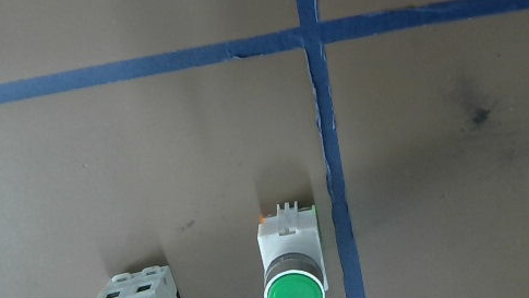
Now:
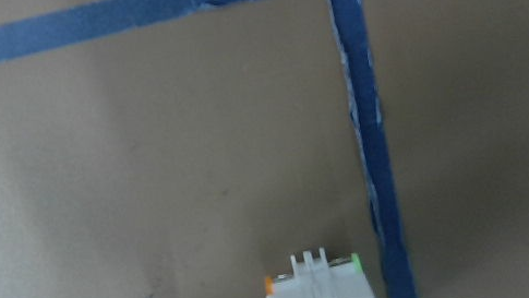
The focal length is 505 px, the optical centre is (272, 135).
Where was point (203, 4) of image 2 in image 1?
[234, 56]
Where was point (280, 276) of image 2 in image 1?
[269, 215]
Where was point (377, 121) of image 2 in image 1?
[333, 128]
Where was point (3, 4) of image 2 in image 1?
[122, 49]
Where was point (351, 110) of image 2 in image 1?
[317, 121]
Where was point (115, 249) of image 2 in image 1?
[173, 192]
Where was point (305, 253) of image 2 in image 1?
[286, 203]
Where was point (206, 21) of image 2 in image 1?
[235, 65]
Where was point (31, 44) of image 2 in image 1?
[135, 72]
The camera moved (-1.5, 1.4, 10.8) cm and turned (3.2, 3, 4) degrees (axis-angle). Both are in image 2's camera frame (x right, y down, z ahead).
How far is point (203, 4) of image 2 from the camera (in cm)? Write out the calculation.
Same point in image 1: (234, 56)
Lens distortion: small
Corrected for the turn = (234, 56) rotated by (-3.2, -3, -4) degrees = (203, 88)
Parallax in y = 88 − 4 = 84 px
Pixels from centre = 88 − 135 = -47 px
Depth = (focal length × move down − pixels from centre × move ahead) / parallax = (505 × 1.4 − (-47) × 10.8) / 84 = (707 − (-507.6)) / 84 = 1214.6 / 84 = 14.5 cm
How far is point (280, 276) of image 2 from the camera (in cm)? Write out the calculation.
Same point in image 1: (269, 215)
Lens distortion: small
Corrected for the turn = (269, 215) rotated by (-3.2, -3, -4) degrees = (249, 245)
Parallax in x = 249 − 280 = -31 px
Pixels from centre = 249 − 272 = -23 px
Depth = (focal length × move right − pixels from centre × move ahead) / parallax = (505 × (-1.5) − (-23) × 10.8) / (-31) = (-757.5 − (-248.4)) / (-31) = -509.1 / (-31) = 16.4 cm
